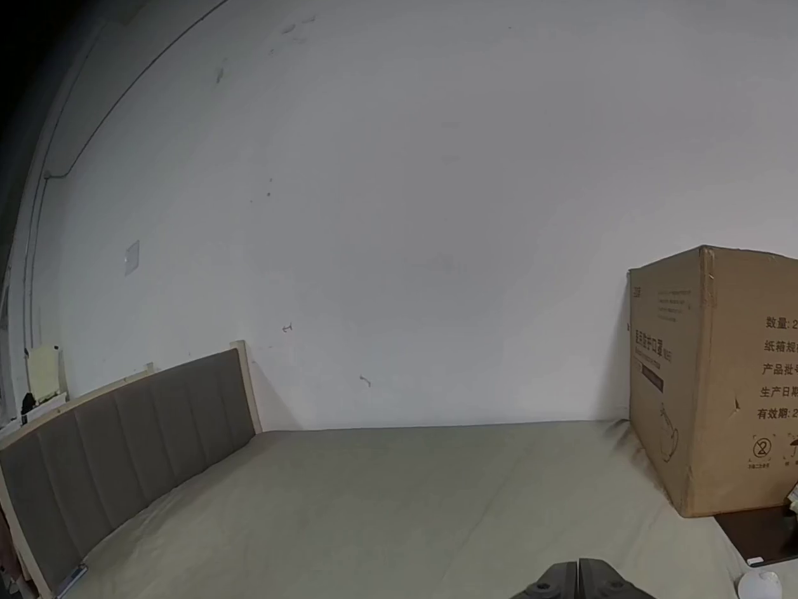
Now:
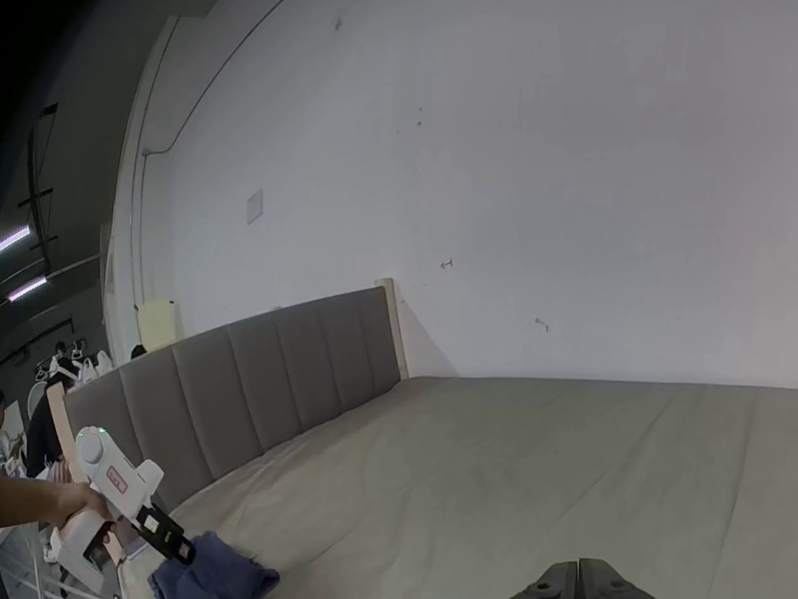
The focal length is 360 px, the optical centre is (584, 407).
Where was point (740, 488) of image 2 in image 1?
[488, 509]
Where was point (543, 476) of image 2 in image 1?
[346, 510]
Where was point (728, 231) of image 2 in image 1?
[513, 290]
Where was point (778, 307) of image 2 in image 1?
[560, 352]
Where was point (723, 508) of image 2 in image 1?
[469, 525]
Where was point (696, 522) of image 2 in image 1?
[444, 536]
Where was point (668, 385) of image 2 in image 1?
[469, 427]
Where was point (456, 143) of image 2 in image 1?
[297, 216]
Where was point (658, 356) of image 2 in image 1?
[461, 402]
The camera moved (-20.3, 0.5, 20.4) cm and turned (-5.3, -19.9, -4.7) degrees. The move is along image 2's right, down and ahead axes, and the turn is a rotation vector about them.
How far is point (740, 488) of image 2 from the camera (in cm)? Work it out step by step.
Same point in image 1: (488, 509)
Lens distortion: too large to triangulate
Depth: about 52.9 cm
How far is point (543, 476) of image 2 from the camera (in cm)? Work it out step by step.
Same point in image 1: (346, 510)
Lens distortion: too large to triangulate
Depth: about 60.4 cm
